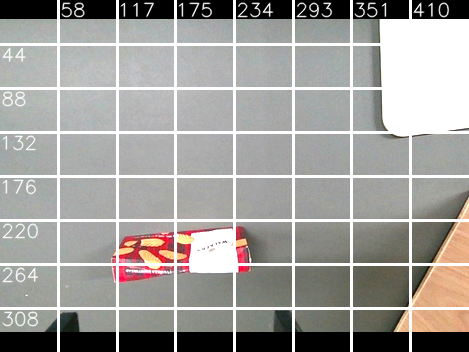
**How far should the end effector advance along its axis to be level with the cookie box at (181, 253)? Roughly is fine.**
The cookie box at (181, 253) lies ahead of the gripper tips, along the gripper axis, by 0.34 m.

